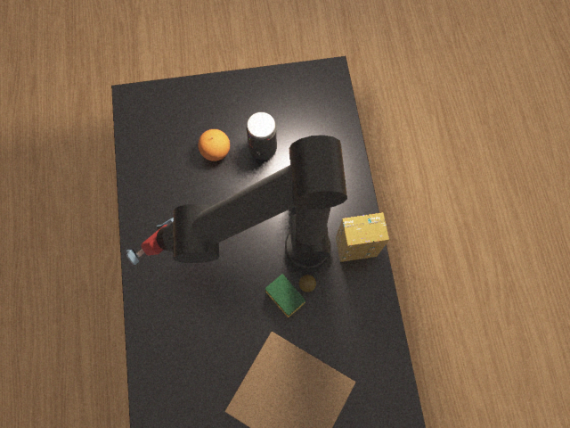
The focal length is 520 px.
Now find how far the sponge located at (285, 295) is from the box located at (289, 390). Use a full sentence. Measured point to point, the box located at (289, 390) and the sponge located at (285, 295) are 0.7 feet apart.
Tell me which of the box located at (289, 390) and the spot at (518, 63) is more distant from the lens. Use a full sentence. Between the spot at (518, 63) and the box located at (289, 390), the one that lies farther from the camera is the spot at (518, 63).
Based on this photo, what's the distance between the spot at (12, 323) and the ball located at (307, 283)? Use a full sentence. The 3D distance between the spot at (12, 323) and the ball located at (307, 283) comes to 4.1 feet.
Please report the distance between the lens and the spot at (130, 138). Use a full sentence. Seen from the camera, the spot at (130, 138) lies at a depth of 4.7 feet.
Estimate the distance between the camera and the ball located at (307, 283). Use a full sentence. The z-distance from the camera to the ball located at (307, 283) is 4.2 feet.
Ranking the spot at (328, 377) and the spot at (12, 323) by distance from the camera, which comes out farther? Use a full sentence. Depth comparison of the spot at (328, 377) and the spot at (12, 323): the farther is the spot at (12, 323).
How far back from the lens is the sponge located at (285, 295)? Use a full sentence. From where the picture was taken, the sponge located at (285, 295) is about 4.2 feet away.
